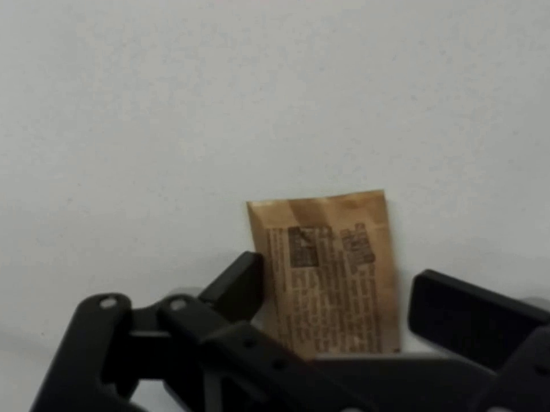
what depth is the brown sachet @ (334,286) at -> Approximately 146 mm.
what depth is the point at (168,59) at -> Approximately 149 mm.
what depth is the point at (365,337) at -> Approximately 146 mm.
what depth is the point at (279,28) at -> Approximately 140 mm.
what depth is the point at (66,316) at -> Approximately 173 mm.
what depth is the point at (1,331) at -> Approximately 181 mm.
